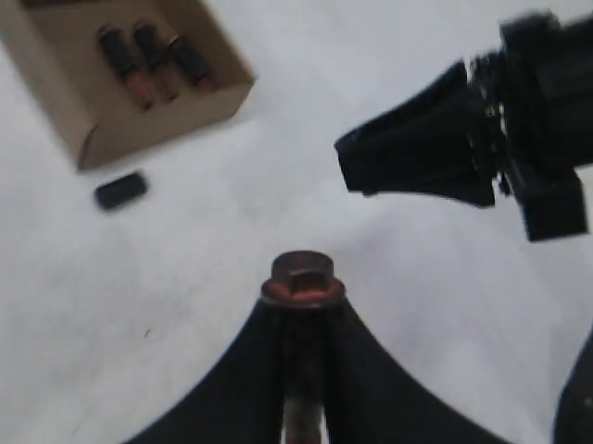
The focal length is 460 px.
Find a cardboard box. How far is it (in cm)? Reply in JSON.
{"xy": [106, 127], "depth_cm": 35.7}
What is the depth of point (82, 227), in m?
0.35
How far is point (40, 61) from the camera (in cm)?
37.2
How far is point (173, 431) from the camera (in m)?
0.06
